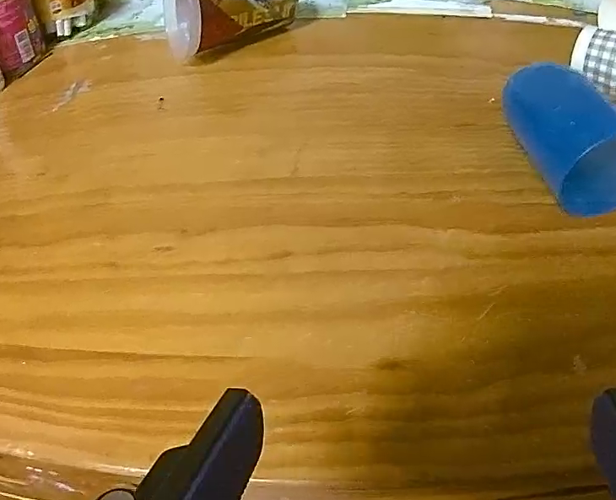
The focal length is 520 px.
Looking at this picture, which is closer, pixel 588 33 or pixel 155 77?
pixel 588 33

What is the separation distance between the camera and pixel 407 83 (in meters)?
0.39

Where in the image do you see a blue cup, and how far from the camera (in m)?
[577,137], 0.250 m

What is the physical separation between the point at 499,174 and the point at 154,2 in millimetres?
490

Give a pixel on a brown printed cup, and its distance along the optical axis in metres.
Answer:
[230,10], 0.412 metres

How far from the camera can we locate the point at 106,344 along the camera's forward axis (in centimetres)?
25.3

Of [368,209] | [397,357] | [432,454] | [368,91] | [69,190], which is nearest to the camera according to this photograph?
[432,454]

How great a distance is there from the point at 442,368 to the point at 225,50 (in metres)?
0.36

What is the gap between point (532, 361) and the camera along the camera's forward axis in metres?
0.22

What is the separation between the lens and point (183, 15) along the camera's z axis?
1.330ft

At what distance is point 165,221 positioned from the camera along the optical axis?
1.008 feet

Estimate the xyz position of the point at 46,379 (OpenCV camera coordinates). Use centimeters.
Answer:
(-13.9, 6.4, 24.0)

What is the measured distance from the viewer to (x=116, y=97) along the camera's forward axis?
0.42 meters

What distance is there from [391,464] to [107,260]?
0.20 meters

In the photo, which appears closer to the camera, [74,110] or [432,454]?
[432,454]

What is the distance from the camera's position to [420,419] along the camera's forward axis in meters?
0.21

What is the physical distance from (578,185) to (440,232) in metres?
0.09

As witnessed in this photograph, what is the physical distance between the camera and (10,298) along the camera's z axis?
0.28 metres

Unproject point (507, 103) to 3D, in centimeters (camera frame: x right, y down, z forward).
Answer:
(12.6, -9.7, 30.8)
